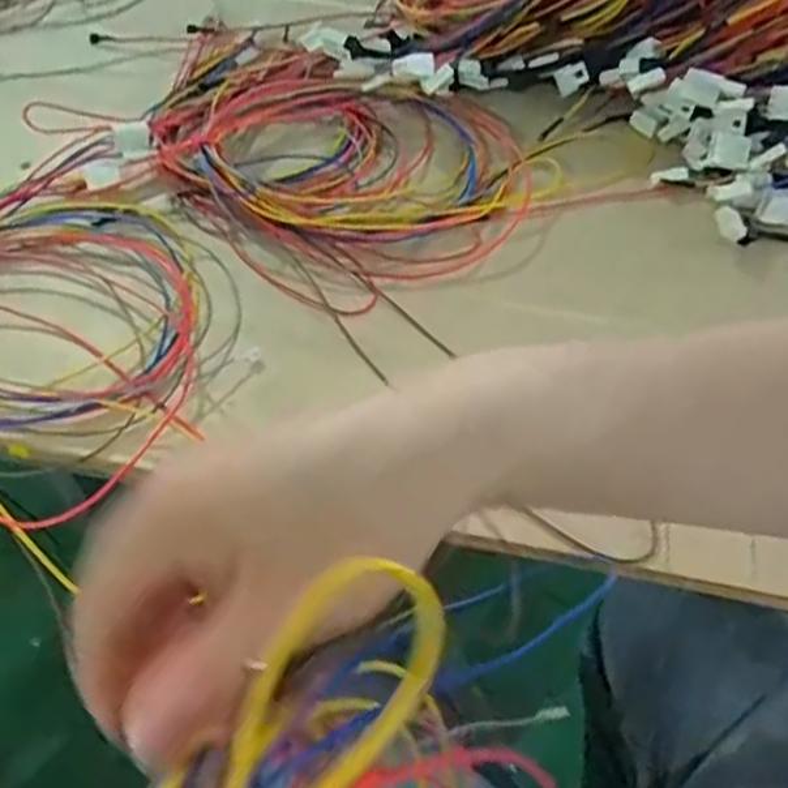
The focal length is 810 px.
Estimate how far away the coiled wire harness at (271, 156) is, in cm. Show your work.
Endpoints: (28, 112), (488, 255)
Actual size ≈ 35.7 cm
Size in the image = √((488 - 28)² + (255 - 112)²) = 482 px
Depth = focal length × actual size / size in the image = 810 × 35.7 / 482 = 60.0 cm
